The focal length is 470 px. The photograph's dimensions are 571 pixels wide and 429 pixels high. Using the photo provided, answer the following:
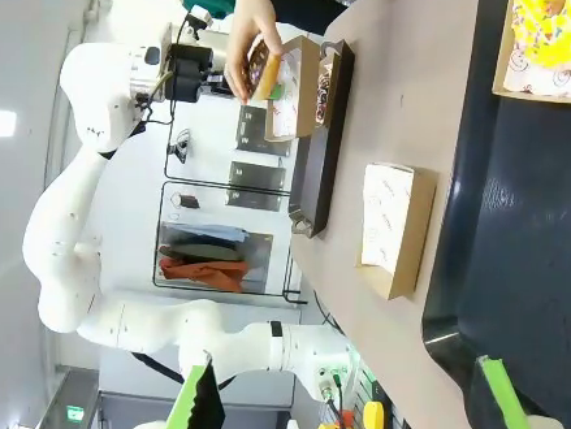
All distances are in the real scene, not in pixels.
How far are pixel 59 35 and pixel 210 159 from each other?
1.789 metres

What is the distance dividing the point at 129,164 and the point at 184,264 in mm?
1054

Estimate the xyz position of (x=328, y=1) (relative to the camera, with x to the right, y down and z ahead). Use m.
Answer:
(0.252, -1.392, 2.869)

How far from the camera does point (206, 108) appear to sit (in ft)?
13.970

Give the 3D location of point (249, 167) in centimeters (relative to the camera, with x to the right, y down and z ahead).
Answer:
(-34.2, -44.1, 436.8)

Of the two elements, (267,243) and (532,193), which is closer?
(532,193)

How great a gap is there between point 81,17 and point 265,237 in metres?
2.780

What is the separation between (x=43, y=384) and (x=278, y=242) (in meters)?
2.633

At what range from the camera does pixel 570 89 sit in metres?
0.269

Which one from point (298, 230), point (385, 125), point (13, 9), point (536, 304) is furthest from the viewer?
point (13, 9)

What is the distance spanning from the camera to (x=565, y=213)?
276 millimetres

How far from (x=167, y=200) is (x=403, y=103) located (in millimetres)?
3896

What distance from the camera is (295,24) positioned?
2.885m

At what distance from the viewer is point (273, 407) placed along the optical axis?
4.436 m

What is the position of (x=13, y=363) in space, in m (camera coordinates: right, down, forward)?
(-2.167, 1.118, 3.165)

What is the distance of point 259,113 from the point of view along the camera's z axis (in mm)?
4331

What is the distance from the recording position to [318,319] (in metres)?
3.691

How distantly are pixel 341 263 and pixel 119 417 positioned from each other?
14.177 feet

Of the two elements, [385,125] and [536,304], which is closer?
[536,304]

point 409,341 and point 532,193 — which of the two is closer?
point 532,193

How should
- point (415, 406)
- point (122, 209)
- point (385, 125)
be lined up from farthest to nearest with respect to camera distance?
point (122, 209), point (385, 125), point (415, 406)

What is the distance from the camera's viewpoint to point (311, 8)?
2.824 meters

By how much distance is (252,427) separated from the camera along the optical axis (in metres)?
4.404
